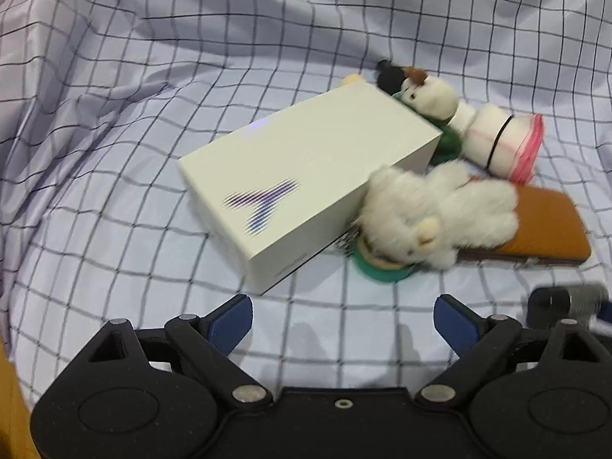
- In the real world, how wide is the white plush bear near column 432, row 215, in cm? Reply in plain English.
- The white plush bear near column 432, row 215 has a width of 7.0cm.
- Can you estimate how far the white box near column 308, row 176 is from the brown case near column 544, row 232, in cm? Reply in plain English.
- The brown case near column 544, row 232 and the white box near column 308, row 176 sit about 20.0cm from each other.
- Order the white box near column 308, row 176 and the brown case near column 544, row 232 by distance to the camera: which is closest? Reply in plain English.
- For the white box near column 308, row 176 versus the brown case near column 544, row 232, closer to the camera is the white box.
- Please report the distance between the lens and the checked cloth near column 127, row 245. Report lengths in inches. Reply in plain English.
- The checked cloth near column 127, row 245 appears at a camera distance of 8.1in.
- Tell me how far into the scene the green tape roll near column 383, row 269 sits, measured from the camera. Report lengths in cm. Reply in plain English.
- Seen from the camera, the green tape roll near column 383, row 269 lies at a depth of 20.9cm.
